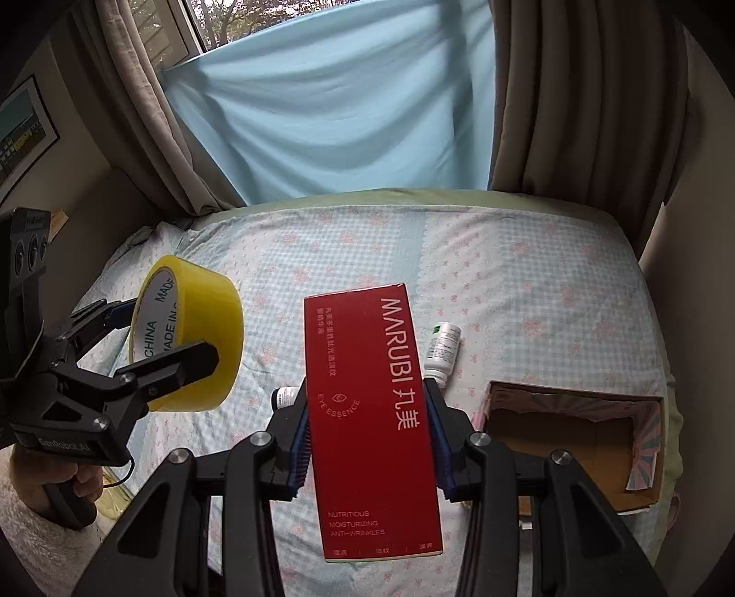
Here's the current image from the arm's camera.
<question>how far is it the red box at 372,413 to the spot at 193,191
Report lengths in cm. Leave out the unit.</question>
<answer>117.7</answer>
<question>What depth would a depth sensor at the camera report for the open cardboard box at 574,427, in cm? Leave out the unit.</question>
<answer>33.6</answer>
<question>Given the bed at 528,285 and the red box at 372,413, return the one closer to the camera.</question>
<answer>red box</answer>
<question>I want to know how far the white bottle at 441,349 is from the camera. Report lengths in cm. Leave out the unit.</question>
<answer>44.1</answer>
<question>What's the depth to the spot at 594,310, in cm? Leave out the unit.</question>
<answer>43.1</answer>
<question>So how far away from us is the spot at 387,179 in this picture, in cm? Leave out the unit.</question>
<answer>98.3</answer>
